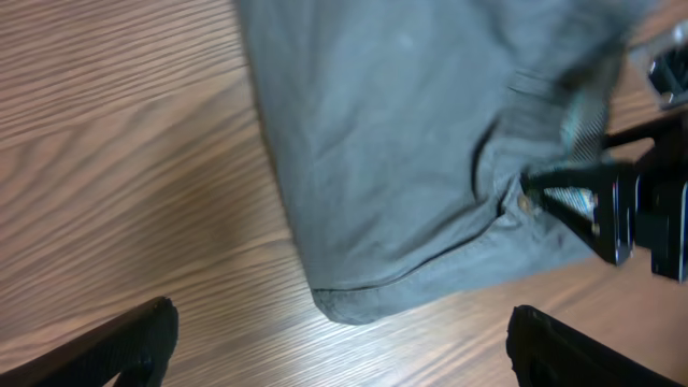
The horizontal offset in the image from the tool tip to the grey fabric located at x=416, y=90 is 5.6 centimetres right.
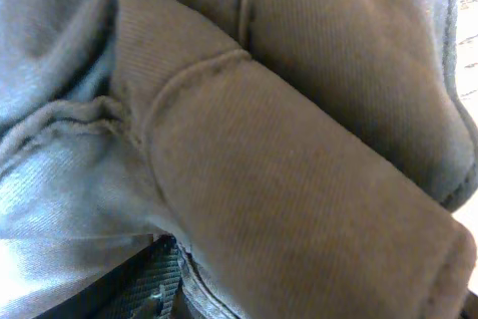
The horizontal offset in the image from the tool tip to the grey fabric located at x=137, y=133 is 2.7 centimetres left.
